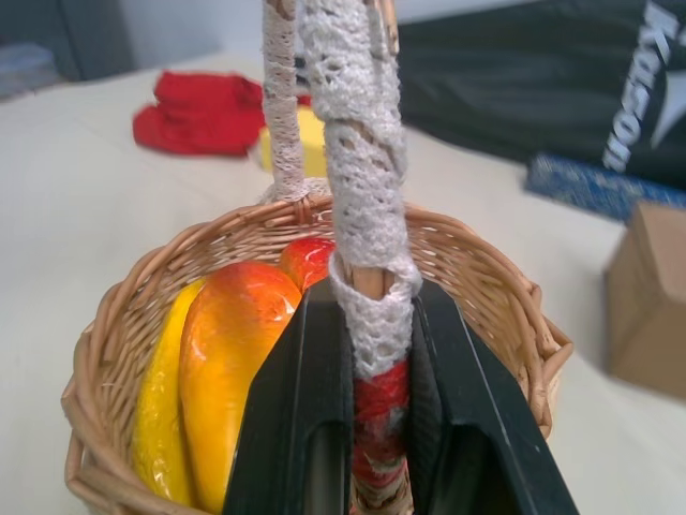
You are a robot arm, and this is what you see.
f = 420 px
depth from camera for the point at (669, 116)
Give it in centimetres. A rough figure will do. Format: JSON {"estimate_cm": 48}
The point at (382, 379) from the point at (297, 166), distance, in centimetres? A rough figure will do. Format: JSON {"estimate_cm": 20}
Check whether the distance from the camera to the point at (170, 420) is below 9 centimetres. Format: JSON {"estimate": false}
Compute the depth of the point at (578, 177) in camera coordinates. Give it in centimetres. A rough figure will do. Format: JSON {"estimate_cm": 50}
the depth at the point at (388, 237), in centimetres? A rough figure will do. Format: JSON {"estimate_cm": 7}
